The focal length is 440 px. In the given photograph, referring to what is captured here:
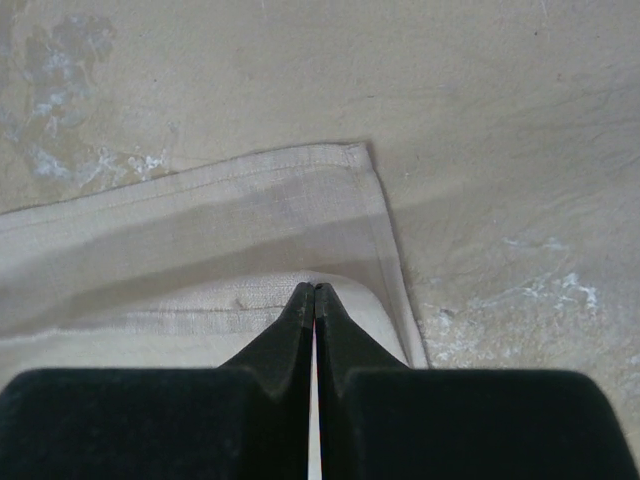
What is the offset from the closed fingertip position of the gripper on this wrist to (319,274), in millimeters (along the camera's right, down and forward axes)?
(2, 0, 73)

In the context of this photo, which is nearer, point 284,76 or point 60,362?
point 284,76

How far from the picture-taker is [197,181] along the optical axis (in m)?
0.227

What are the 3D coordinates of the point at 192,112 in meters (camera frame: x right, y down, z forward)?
(-0.064, -0.064, 0.219)

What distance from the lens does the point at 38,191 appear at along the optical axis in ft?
0.834

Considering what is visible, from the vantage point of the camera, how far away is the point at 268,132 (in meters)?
0.211

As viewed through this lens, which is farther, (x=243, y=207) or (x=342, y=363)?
(x=243, y=207)

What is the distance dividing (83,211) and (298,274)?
13.3cm

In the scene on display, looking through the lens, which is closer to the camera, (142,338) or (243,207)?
(243,207)

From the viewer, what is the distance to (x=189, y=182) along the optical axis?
0.749ft

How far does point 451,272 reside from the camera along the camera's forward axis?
0.205 meters

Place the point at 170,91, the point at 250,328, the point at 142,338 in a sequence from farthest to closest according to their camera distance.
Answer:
the point at 142,338 > the point at 250,328 > the point at 170,91

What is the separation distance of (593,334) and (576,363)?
0.053 ft

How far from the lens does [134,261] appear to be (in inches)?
9.81

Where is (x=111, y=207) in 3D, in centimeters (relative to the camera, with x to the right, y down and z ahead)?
(-11.8, -1.8, 24.4)

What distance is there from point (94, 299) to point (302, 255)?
0.138 metres

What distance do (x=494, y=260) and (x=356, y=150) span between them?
0.081m

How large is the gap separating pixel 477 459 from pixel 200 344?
0.240 metres

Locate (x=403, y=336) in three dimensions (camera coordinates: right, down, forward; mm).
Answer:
(42, 49, 219)

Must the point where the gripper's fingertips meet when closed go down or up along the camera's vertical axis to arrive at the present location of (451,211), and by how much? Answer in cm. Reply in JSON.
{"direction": "up", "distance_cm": 3.1}

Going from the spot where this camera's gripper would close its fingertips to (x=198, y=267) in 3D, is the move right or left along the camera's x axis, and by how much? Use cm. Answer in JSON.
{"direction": "left", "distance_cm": 6.5}

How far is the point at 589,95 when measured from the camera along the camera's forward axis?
6.86 inches

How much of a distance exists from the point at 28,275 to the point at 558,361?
308mm

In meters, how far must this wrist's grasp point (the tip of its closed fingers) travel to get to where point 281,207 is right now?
0.079

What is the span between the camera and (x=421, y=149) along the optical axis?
0.195 m

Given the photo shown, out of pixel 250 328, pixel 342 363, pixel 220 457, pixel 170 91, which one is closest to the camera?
pixel 220 457

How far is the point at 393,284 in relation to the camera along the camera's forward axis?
0.701 feet
